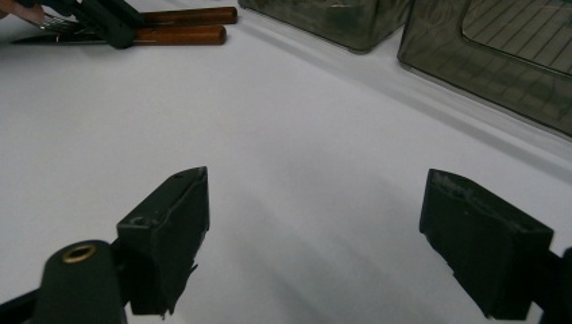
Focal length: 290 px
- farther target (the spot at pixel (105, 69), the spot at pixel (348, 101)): the spot at pixel (105, 69)
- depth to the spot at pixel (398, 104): 7 in
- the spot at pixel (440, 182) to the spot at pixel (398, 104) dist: 4 in
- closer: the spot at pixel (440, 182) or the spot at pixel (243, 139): the spot at pixel (440, 182)
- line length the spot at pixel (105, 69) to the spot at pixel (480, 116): 11 in
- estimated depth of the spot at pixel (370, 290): 5 in
